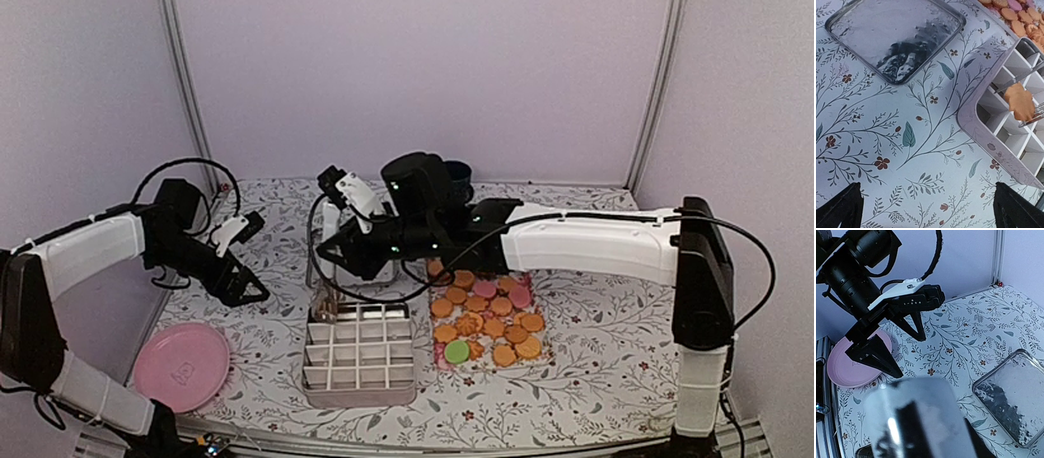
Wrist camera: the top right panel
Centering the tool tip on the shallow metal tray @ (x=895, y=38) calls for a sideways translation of 5.0 centimeters left.
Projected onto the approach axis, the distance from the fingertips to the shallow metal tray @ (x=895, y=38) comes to 19.3 centimeters.
